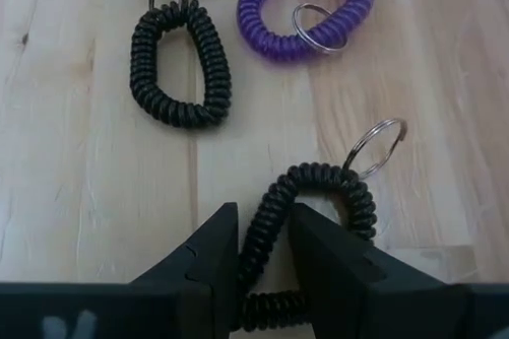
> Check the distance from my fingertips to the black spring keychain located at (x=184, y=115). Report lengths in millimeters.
42 mm.
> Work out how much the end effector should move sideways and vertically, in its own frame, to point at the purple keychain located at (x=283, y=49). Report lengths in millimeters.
5 mm right, then 52 mm up.
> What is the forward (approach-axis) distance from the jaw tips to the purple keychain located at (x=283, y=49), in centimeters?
1.2 cm.
